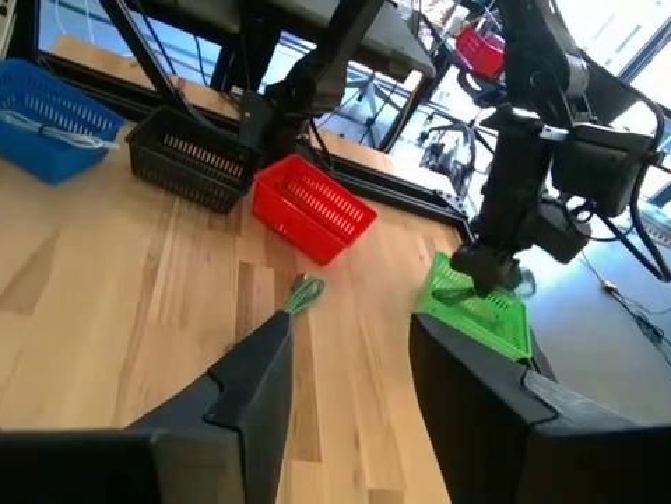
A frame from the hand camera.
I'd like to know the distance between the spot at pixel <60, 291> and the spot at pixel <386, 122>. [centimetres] 303.2 centimetres
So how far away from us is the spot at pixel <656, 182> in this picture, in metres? 4.785 metres
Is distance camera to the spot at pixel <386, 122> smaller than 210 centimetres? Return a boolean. false
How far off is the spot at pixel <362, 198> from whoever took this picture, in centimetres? 78.0 centimetres
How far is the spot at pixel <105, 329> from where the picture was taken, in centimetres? 40.4 centimetres
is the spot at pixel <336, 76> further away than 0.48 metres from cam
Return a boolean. true
